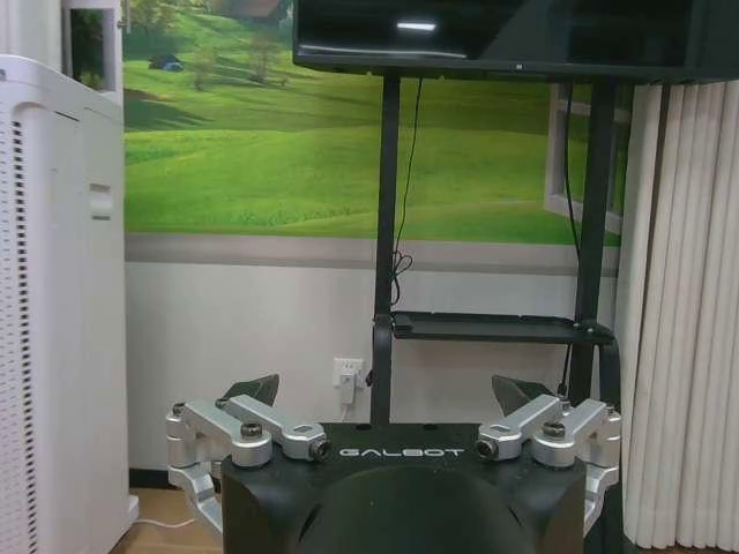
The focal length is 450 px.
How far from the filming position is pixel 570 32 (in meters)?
0.954

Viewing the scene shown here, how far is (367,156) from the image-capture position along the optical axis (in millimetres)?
1241

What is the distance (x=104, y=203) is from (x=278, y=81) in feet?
1.869

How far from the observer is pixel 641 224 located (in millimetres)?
1108

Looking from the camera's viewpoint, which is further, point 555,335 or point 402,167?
point 402,167

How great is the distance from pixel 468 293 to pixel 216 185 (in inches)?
30.27

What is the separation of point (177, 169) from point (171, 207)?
0.355ft

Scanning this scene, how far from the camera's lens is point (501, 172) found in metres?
1.229

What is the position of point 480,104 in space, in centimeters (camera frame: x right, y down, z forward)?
(31.6, -47.4, 121.1)

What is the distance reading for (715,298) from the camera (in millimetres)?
1097

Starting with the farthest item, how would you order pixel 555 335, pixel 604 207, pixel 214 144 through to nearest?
pixel 214 144, pixel 604 207, pixel 555 335

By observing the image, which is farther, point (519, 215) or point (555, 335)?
point (519, 215)

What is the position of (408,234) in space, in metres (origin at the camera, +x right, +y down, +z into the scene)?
(0.125, -0.127, 1.260)

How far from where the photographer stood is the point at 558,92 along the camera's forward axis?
1.198 metres

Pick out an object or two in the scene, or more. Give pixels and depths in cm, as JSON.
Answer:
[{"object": "TV stand", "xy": [393, 334], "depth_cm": 100.5}]

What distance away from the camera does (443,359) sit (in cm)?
129.3

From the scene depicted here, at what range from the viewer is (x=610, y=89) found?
1.088m

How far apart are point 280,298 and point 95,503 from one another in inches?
25.11
